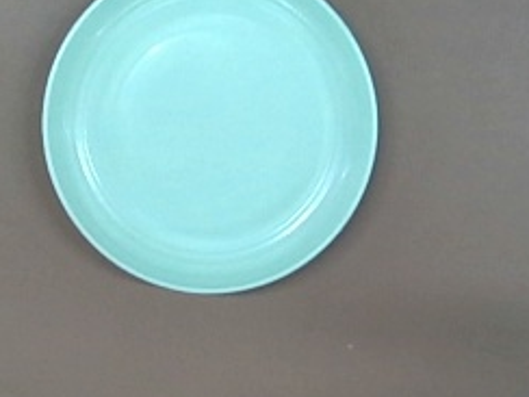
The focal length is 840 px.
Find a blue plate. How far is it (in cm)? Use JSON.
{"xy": [211, 100], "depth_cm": 51.0}
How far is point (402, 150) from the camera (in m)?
0.526
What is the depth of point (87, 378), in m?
0.561
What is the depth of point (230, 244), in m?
0.530
